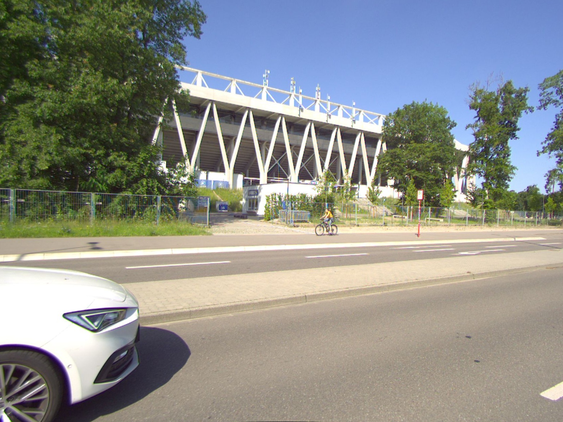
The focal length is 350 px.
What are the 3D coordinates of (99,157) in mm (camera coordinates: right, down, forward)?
(-10953, -3127, 21008)

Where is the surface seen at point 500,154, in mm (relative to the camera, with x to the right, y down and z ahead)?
(34217, -8397, 53939)

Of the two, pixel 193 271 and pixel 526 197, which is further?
pixel 526 197

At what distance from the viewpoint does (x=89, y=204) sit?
21.0 meters

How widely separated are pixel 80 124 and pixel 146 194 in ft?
17.4

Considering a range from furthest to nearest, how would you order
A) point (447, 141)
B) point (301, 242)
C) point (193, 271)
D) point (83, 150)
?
point (447, 141)
point (83, 150)
point (301, 242)
point (193, 271)

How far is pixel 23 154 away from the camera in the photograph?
19493 millimetres

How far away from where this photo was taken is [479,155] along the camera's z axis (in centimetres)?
4931

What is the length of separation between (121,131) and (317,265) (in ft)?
57.4

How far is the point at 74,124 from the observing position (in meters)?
20.3

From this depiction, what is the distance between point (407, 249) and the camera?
1503 cm

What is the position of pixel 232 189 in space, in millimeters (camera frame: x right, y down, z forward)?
(-9375, -3903, 65783)

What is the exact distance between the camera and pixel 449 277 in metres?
8.04

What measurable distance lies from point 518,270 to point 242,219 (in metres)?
24.7

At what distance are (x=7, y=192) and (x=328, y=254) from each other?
17.3m

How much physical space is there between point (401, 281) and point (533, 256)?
750 centimetres

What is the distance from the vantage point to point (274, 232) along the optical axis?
20444 mm

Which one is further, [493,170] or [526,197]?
[526,197]

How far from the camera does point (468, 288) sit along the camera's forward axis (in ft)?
23.1

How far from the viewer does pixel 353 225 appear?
28.6 metres

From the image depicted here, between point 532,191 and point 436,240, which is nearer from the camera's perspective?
point 436,240

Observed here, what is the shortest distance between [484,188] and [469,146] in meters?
6.40

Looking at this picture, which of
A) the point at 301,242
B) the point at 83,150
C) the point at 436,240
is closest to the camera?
the point at 301,242
